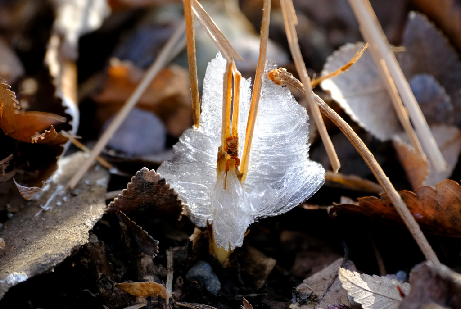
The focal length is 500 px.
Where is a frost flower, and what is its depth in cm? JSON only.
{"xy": [265, 160], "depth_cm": 14.0}
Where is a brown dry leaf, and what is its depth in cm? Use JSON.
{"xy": [362, 92], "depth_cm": 19.0}
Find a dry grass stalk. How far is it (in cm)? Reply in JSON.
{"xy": [372, 167], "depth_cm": 13.3}
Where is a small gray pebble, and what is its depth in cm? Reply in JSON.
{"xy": [205, 276], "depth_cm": 13.6}
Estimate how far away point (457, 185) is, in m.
0.136
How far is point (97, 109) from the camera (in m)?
0.222
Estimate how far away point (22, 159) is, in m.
0.152
